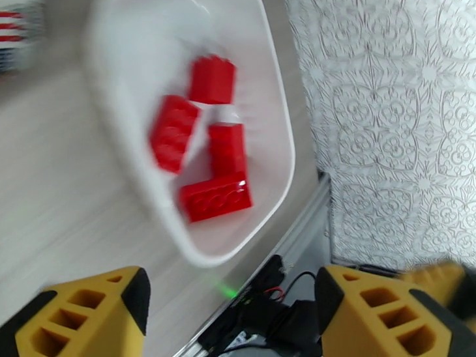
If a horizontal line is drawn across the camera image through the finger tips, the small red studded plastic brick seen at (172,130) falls above it.
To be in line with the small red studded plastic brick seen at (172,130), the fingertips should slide 0.044 m left.
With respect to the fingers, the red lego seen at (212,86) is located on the left.
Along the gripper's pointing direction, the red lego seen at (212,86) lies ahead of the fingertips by 0.181 m.
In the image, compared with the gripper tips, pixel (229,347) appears lower.
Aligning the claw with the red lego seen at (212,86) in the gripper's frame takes 0.011 m left and 0.029 m up.
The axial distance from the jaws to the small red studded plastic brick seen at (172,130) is 0.155 m.
